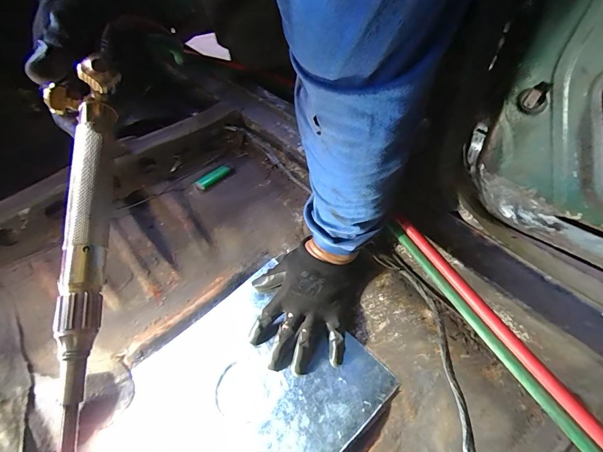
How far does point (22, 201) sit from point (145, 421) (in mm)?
411

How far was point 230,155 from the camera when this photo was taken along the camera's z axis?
2.270 feet

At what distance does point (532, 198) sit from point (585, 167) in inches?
2.19

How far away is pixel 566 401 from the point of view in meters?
0.285

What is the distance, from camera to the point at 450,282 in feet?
1.222

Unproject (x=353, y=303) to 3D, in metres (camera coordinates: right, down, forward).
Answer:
(0.076, 0.114, 0.504)

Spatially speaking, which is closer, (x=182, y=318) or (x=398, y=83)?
(x=398, y=83)

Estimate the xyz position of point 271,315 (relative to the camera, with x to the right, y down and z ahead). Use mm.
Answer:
(-42, 127, 483)

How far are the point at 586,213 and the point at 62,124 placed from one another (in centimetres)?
47.7

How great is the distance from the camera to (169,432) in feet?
1.999

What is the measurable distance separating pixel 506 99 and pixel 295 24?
20.2 centimetres

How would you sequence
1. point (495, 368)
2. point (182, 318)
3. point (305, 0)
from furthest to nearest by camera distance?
point (182, 318)
point (495, 368)
point (305, 0)

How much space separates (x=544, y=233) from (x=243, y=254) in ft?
1.370

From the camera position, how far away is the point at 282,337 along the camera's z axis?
0.465m

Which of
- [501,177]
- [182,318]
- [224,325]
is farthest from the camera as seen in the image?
[224,325]

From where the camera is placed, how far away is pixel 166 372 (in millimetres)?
656

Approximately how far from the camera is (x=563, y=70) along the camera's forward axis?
10.11 inches

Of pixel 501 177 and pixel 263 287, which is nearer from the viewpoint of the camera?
pixel 501 177

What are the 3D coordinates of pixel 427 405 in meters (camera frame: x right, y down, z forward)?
(0.152, 0.216, 0.409)

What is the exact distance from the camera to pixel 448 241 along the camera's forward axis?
0.423 metres

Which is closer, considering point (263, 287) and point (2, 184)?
point (263, 287)

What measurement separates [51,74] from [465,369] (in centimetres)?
50.2

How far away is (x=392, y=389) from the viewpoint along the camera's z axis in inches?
16.89
